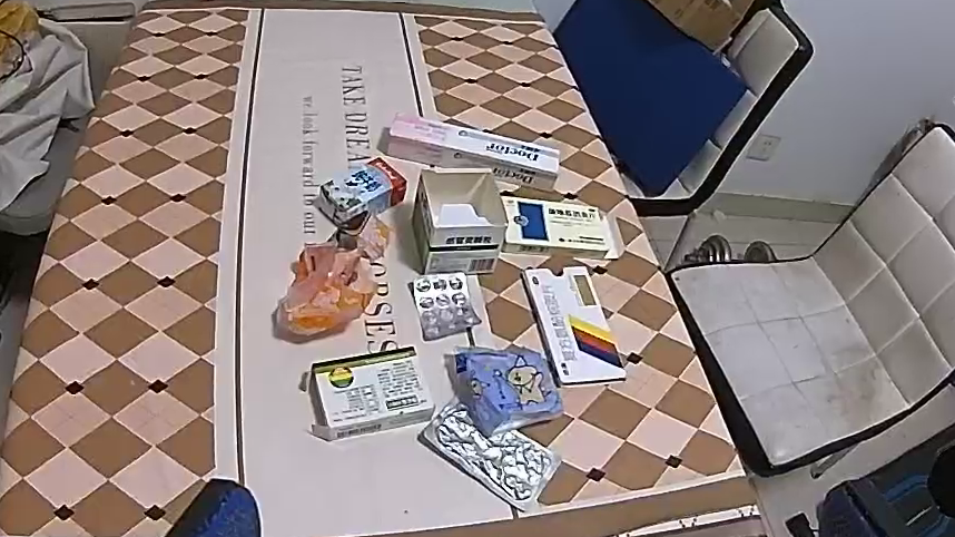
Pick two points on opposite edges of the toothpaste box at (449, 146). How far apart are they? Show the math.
True size ~ 21.0 cm
Edge pixels: (387, 134), (559, 168)
Apparent size = sqrt((559 - 387)**2 + (168 - 134)**2) = 175 px
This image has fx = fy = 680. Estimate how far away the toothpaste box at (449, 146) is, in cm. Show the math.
Depth = focal length * true size / apparent size = 680 * 21.0 / 175 = 81.6 cm
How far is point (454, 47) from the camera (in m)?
0.983
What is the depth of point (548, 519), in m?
0.548
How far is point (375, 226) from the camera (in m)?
0.653
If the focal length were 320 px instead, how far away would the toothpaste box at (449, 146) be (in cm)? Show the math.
Depth = focal length * true size / apparent size = 320 * 21.0 / 175 = 38.4 cm
